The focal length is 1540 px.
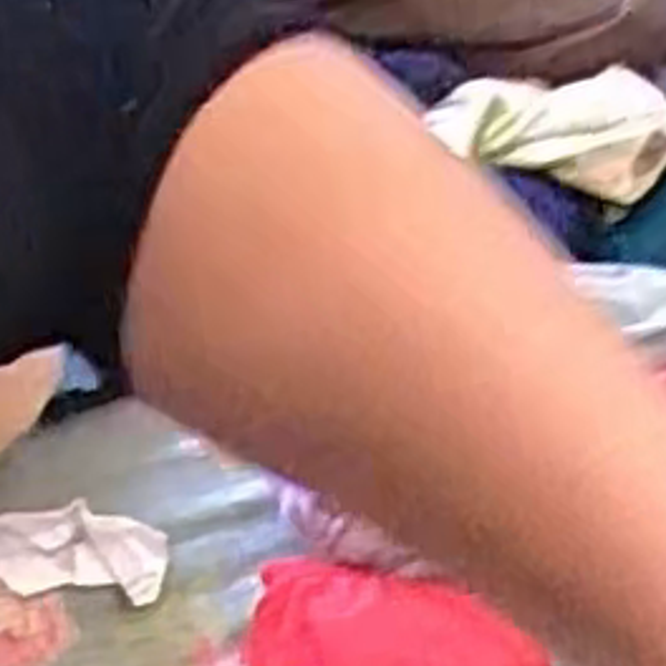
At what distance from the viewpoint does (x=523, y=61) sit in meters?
0.755

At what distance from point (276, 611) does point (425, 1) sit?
31.5 centimetres

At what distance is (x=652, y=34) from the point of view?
0.756 metres

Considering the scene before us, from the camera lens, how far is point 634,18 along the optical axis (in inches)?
29.46

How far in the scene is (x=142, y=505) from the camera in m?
0.653

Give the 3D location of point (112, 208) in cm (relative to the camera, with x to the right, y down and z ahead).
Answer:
(-5.5, -3.0, 38.8)

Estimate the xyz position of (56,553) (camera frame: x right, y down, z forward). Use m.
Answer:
(-0.114, 0.091, 0.629)

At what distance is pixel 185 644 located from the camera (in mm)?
600

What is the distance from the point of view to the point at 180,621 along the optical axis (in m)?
0.608

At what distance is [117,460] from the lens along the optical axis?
0.658 m

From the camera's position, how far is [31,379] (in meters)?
0.555

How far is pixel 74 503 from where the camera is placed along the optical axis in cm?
63.7

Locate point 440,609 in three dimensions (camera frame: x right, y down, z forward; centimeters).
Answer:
(4.0, 10.2, 56.5)
